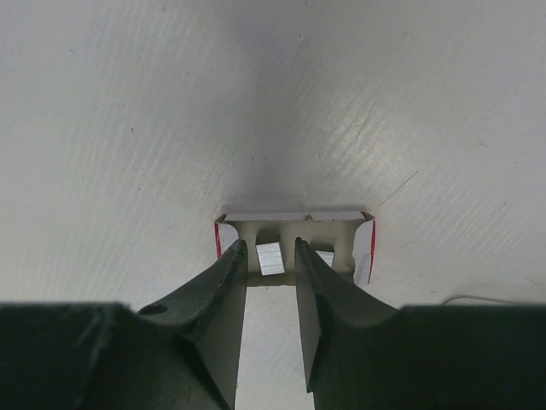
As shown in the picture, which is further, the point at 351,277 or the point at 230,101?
the point at 351,277

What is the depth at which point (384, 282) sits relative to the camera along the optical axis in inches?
7.03

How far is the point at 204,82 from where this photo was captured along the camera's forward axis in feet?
0.459

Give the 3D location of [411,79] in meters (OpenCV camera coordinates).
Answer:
(0.057, -0.053, 0.138)

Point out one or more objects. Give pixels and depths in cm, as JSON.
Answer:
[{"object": "staples", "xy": [270, 259], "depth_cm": 16.7}, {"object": "open red-and-white cardboard box", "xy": [294, 218], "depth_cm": 16.0}]

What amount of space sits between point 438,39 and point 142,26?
11.9 centimetres

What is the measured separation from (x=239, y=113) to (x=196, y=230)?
6.2cm

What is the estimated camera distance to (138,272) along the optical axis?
0.588 ft

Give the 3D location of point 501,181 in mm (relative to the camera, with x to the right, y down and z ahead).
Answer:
(107, -12, 155)

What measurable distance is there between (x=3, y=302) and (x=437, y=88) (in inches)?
9.98

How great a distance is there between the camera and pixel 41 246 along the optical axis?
0.174 meters

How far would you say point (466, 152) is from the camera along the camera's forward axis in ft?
0.491

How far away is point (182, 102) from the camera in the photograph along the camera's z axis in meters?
0.143

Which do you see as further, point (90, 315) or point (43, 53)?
point (43, 53)

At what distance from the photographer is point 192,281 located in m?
0.096

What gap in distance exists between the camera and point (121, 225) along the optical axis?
0.551ft

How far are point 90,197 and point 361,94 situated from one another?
0.136m

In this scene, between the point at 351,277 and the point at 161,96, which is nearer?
the point at 161,96
